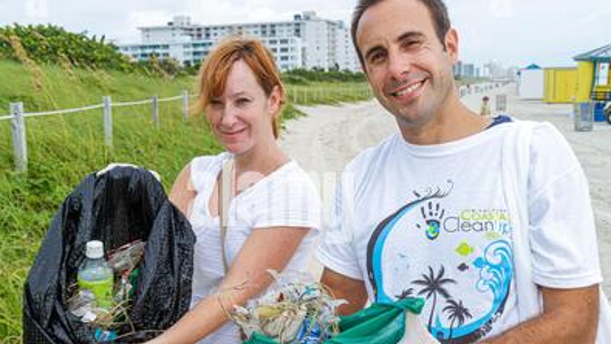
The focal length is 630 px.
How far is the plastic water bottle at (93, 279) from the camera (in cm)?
161.1
